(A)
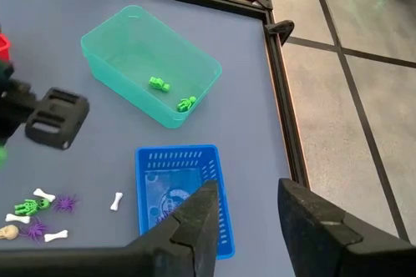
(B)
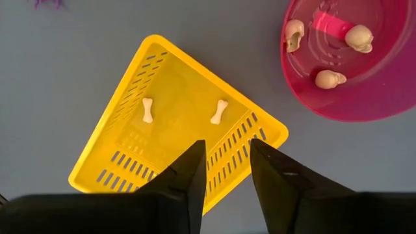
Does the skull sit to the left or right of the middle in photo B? Right.
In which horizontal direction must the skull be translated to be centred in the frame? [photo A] Right.
